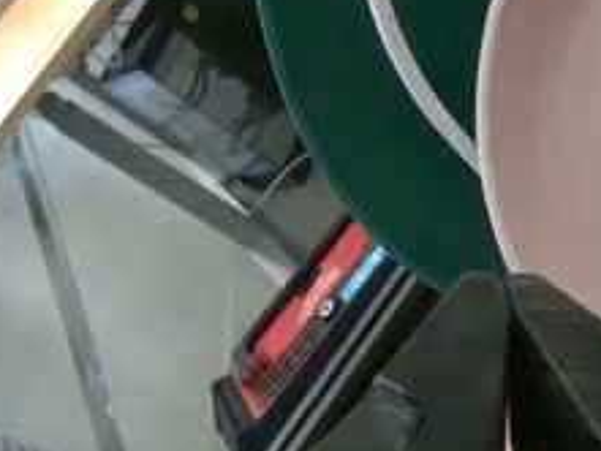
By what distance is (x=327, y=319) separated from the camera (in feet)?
4.27

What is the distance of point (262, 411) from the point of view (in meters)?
1.31

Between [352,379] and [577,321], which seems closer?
[577,321]

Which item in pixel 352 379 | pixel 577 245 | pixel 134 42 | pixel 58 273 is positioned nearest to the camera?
pixel 577 245

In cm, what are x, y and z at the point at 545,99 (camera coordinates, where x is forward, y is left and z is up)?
(21.6, -6.2, 3.2)

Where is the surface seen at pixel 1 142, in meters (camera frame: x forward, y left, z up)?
(1.689, 0.538, 0.155)

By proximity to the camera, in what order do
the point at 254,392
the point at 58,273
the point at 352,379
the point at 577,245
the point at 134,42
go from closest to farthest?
the point at 577,245 → the point at 352,379 → the point at 254,392 → the point at 134,42 → the point at 58,273

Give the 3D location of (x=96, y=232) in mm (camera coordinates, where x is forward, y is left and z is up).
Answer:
(3160, 685, -17)

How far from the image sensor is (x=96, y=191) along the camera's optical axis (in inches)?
132.08

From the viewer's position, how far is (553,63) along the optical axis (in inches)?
8.49

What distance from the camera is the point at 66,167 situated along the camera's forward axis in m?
3.73

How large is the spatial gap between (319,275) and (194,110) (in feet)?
3.30

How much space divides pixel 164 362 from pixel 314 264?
1110 millimetres

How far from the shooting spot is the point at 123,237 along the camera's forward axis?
299.4 centimetres

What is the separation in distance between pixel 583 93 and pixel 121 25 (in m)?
2.00

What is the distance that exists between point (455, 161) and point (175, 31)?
2.01 m

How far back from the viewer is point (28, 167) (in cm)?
401.5

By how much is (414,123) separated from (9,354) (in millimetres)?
3116

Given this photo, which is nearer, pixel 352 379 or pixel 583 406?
pixel 583 406

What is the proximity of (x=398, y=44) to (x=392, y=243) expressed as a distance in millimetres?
67

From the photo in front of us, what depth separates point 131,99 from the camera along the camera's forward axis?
2185 mm

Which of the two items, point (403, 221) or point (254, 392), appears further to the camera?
point (254, 392)

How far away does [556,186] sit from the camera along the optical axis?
219 mm
